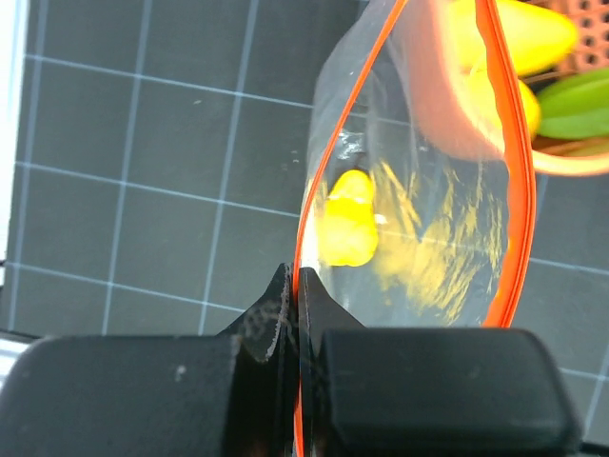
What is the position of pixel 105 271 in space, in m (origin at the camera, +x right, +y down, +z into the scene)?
(-0.213, 0.044, 0.394)

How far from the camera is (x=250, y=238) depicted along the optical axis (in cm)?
38.4

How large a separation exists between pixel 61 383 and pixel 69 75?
0.440 metres

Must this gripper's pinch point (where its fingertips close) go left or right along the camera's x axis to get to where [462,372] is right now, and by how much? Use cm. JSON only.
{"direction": "right", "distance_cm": 1.7}

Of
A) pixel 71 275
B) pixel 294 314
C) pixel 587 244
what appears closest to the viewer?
pixel 294 314

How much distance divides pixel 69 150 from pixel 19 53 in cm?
10.7

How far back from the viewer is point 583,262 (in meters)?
0.372

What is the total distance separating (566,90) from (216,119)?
1.014ft

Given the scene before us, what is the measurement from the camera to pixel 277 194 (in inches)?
14.88

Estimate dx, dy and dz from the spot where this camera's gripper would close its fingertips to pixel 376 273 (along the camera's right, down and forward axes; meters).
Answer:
(0.078, 0.027, 0.244)

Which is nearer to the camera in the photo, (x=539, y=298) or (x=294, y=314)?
(x=294, y=314)

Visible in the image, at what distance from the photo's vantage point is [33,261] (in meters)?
0.397

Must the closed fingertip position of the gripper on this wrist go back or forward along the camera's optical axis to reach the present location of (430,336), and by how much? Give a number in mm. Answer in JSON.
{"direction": "back", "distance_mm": 115}

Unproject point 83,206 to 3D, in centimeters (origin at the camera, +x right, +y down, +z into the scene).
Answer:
(-23.3, -2.6, 38.8)

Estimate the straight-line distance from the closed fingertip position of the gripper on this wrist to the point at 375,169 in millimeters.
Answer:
257

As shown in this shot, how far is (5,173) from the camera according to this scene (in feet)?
1.273

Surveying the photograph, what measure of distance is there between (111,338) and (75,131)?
423 mm

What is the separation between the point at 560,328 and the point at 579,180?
0.152 m

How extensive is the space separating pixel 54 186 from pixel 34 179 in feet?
0.074

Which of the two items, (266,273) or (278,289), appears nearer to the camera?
(278,289)

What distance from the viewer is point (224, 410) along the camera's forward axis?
0.031 meters

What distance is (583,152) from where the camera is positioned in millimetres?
295

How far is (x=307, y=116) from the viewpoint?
36.8cm

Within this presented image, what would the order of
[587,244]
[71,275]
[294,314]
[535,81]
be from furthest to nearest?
[71,275], [587,244], [535,81], [294,314]

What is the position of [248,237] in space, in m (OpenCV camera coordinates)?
(-0.058, 0.007, 0.384)

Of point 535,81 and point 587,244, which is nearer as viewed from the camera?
point 535,81

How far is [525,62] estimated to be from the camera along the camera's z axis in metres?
0.290
